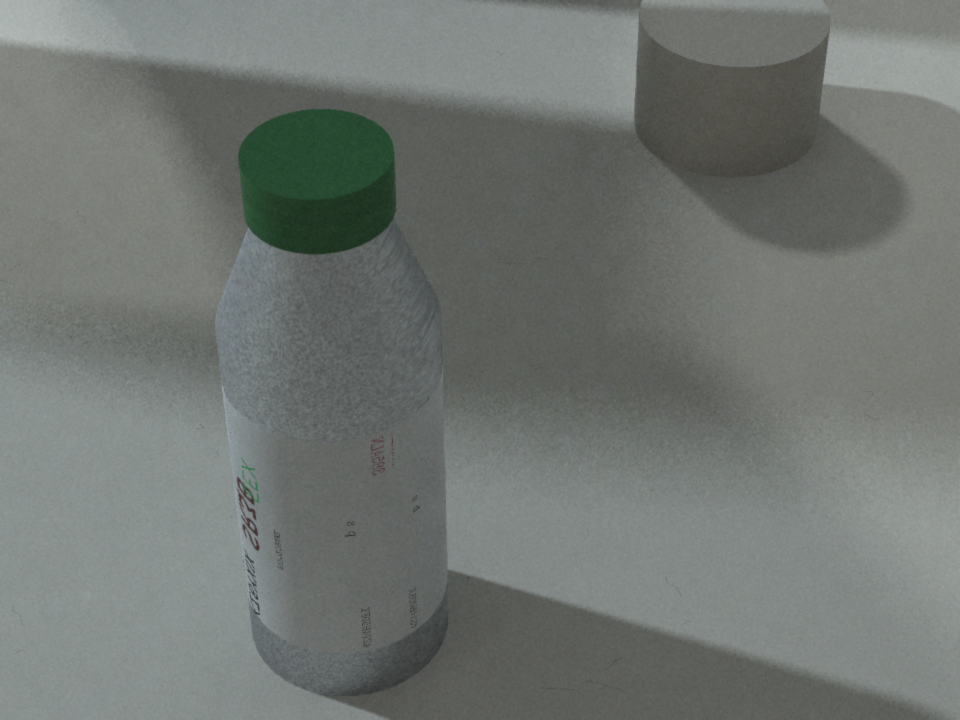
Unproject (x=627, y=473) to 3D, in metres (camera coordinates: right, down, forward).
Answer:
(0.037, 0.029, 0.512)

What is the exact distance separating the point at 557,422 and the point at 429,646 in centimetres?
8.7

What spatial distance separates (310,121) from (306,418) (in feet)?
0.19

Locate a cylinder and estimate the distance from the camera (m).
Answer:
(730,82), 0.585 m

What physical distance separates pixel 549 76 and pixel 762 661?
0.815 ft

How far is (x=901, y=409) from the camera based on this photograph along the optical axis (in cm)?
52.9

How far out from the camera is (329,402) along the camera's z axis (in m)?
0.40

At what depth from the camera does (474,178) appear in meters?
0.61

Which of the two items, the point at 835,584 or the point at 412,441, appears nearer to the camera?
the point at 412,441

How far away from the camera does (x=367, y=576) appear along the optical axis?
17.04 inches

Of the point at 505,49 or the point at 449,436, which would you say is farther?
the point at 505,49

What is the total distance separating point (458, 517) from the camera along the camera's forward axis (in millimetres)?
500

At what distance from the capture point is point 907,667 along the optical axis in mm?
463

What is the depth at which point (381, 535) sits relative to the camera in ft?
1.40

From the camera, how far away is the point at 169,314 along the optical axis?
560mm

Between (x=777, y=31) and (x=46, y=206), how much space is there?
0.22 metres

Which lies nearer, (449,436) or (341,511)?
(341,511)

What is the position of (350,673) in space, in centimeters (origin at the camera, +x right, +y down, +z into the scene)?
(-2.9, 7.0, 45.3)
